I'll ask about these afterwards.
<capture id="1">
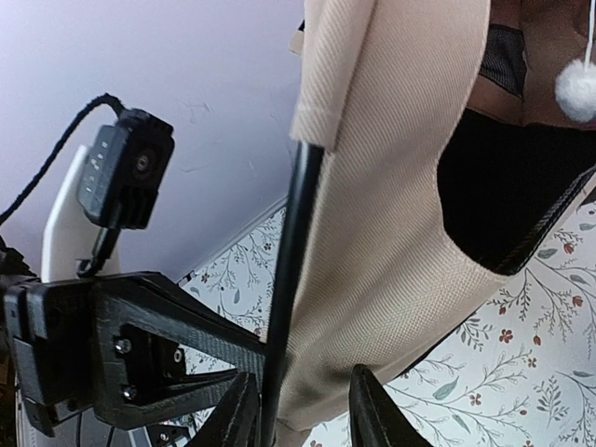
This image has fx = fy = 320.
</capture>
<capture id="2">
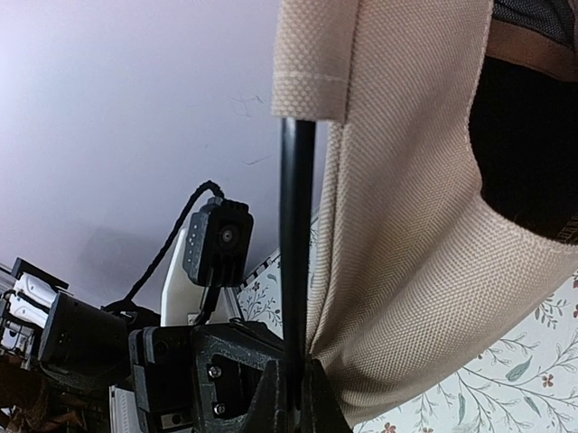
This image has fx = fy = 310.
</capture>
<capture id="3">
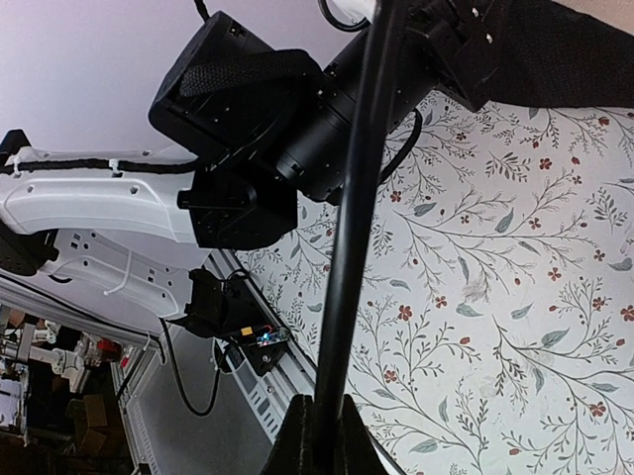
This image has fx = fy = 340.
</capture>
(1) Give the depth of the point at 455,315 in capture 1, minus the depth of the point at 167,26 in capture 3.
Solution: -36.5 centimetres
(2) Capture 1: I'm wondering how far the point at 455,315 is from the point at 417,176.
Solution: 4.2 centimetres
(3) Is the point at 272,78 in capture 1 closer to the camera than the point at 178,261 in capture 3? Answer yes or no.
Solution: Yes
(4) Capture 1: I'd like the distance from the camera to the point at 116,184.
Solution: 11.8 centimetres
